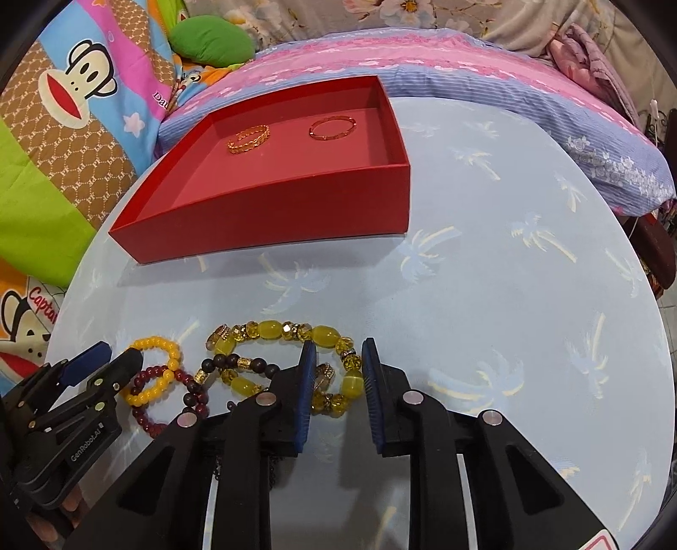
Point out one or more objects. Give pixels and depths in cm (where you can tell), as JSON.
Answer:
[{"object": "red box", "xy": [271, 212], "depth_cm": 14.7}, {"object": "dark red bead bracelet", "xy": [141, 414]}, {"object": "orange bead bracelet", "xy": [160, 372]}, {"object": "yellow stone bracelet", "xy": [279, 332]}, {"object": "gold bangle", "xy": [248, 138]}, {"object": "thin red-gold bangle", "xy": [332, 127]}]

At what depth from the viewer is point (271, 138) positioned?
0.28m

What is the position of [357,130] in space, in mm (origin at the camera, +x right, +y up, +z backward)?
(19, 170, -252)

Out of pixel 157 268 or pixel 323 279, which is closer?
pixel 323 279

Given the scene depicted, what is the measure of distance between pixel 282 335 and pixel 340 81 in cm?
30.6

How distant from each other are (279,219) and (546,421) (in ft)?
0.62

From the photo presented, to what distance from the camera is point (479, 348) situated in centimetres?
11.7

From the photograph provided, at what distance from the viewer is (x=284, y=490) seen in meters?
0.10

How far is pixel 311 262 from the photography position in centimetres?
16.2

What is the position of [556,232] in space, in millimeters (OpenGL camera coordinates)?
(161, 39, -142)

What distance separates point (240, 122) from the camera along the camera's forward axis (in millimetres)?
301

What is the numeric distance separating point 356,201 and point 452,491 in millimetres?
135

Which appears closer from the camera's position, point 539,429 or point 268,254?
point 539,429

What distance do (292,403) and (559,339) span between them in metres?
0.14

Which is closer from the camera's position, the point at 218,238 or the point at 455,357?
the point at 455,357

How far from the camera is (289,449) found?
0.06 metres

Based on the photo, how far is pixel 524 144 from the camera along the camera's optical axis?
0.678ft

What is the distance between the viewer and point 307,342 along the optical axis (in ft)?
0.37
